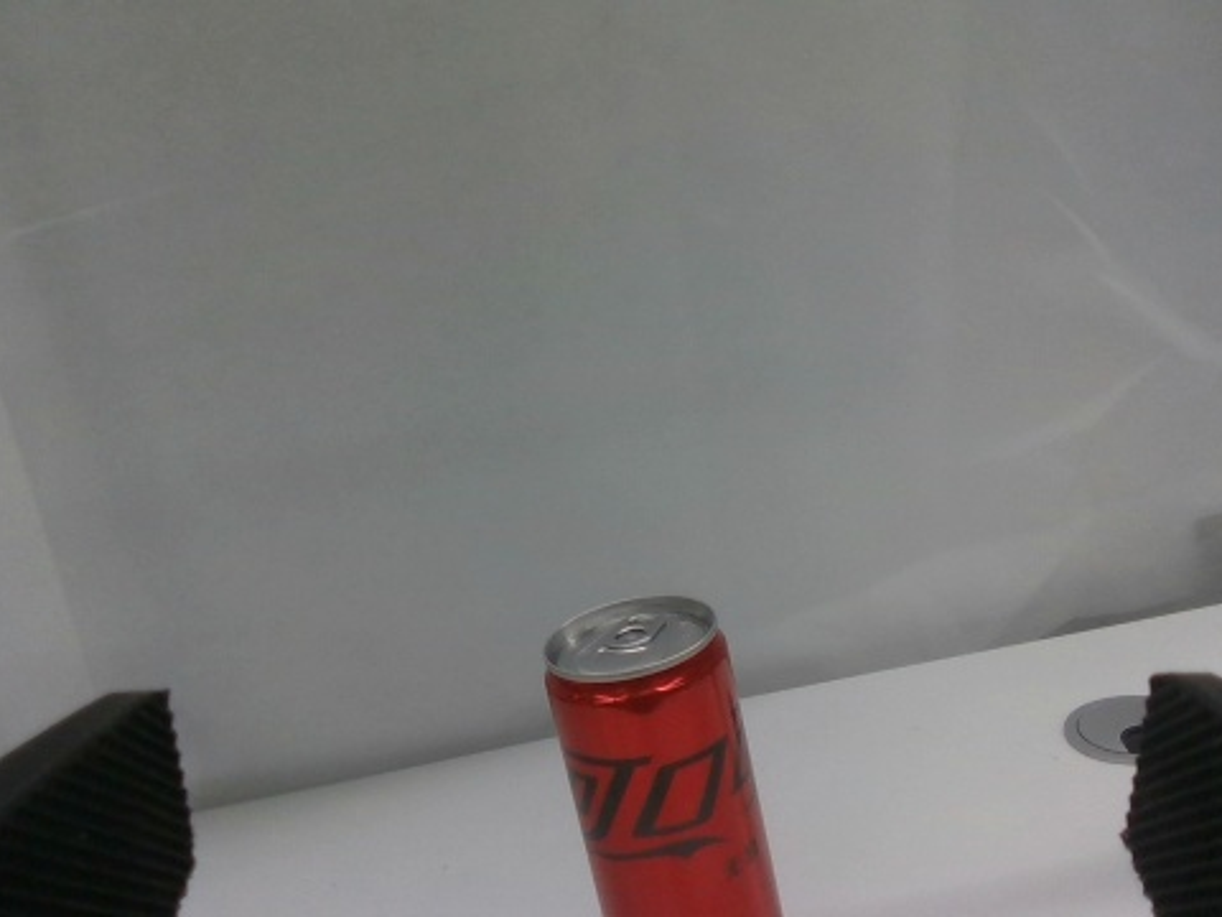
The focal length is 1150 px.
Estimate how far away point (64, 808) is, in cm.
9.7
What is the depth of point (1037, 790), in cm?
46.8
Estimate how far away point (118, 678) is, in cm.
60.0
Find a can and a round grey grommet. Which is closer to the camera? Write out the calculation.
Can: pixel (660, 762), depth ≈ 30.5 cm
Round grey grommet: pixel (1118, 727), depth ≈ 49.8 cm
Compare the depths: 30.5 < 49.8
Closer: can
